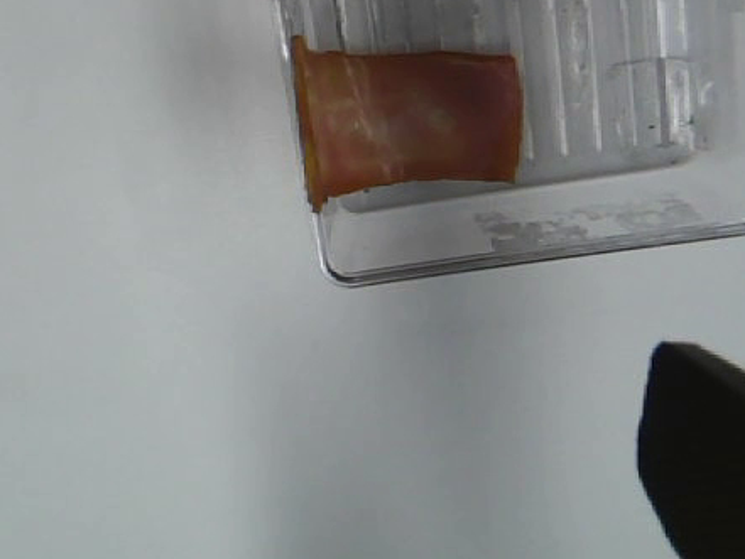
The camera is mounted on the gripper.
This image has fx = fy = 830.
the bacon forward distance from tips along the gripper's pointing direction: 6.3 in
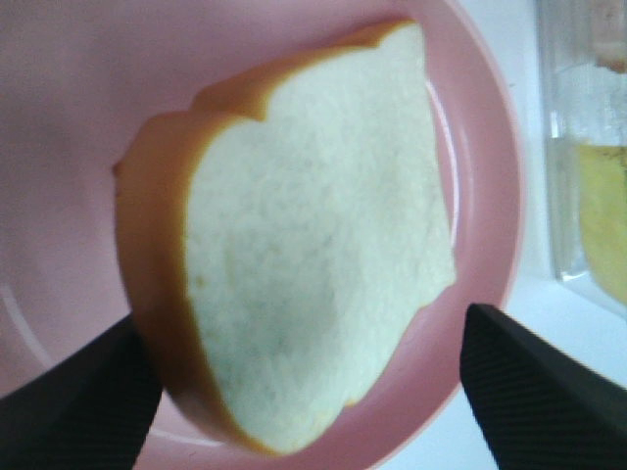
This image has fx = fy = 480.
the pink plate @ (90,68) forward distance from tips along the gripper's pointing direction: 2.1 in
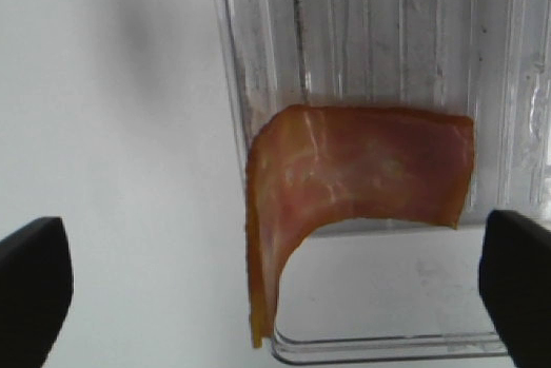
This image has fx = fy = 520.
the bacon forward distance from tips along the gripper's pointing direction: 2.2 in
